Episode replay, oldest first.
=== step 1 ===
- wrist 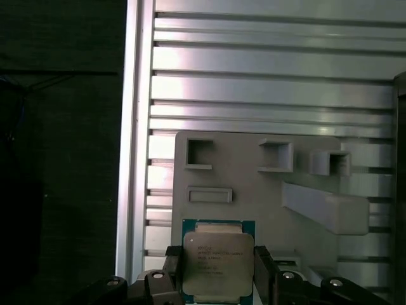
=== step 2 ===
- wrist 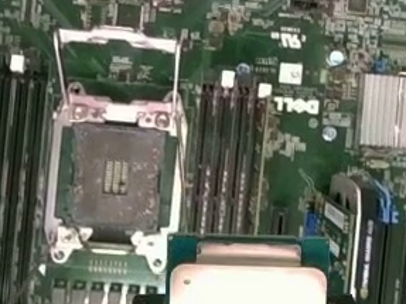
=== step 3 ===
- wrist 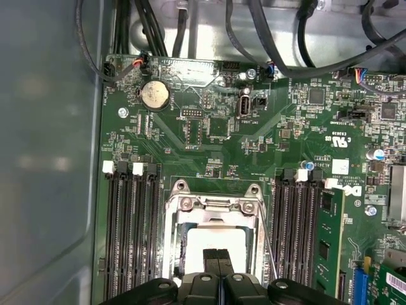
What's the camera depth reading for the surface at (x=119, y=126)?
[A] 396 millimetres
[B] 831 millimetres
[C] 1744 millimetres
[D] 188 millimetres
D

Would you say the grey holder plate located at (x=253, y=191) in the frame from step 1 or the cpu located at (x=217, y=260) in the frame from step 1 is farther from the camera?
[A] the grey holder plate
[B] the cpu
A

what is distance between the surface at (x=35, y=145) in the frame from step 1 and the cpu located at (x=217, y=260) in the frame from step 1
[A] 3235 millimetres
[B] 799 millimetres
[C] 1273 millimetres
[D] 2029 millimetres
C

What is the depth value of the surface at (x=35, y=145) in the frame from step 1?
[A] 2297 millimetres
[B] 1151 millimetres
B

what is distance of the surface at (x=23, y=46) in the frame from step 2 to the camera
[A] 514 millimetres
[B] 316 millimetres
B

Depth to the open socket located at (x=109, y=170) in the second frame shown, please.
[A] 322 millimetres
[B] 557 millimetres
A

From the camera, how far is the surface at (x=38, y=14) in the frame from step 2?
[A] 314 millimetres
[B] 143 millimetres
A

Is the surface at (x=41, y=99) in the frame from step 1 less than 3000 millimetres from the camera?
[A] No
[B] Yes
B

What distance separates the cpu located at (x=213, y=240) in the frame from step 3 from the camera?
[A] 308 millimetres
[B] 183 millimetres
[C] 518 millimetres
B

